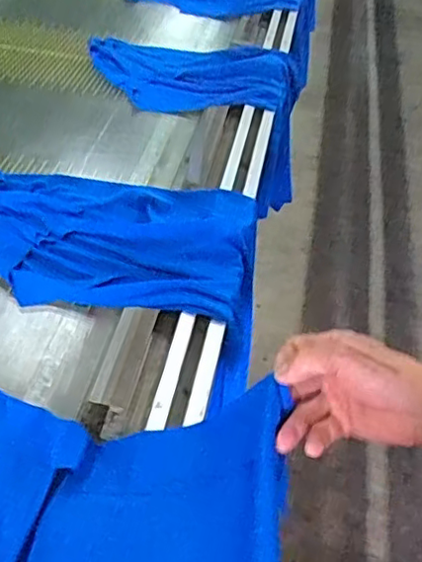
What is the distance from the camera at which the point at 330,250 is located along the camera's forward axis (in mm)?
1921

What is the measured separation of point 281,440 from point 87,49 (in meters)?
0.933

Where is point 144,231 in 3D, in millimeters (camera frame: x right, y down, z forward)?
(-85, -64, 798)

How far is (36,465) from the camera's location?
1.836 ft

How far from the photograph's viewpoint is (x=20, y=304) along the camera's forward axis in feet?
2.358

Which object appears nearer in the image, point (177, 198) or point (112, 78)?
point (177, 198)

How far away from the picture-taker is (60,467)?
0.557 m

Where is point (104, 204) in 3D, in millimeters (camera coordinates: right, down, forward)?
(-145, -103, 840)

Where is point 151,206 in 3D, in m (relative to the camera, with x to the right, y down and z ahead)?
(-0.080, -0.100, 0.841)

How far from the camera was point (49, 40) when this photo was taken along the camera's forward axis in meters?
1.178

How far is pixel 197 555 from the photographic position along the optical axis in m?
0.473

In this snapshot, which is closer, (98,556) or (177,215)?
(98,556)

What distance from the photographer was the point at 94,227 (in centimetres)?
80.6

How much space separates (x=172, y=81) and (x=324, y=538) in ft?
3.217

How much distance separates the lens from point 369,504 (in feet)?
4.546

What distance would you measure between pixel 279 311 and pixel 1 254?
116.5cm

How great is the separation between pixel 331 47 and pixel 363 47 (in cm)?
14.9

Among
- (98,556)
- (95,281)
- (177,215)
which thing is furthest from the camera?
(177,215)

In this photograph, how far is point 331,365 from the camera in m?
0.451

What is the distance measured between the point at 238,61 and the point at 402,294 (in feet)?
3.523

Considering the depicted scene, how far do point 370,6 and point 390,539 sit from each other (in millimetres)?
1679

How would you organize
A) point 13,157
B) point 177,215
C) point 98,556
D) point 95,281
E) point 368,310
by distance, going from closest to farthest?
point 98,556 → point 95,281 → point 177,215 → point 13,157 → point 368,310

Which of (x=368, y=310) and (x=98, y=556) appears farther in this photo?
(x=368, y=310)
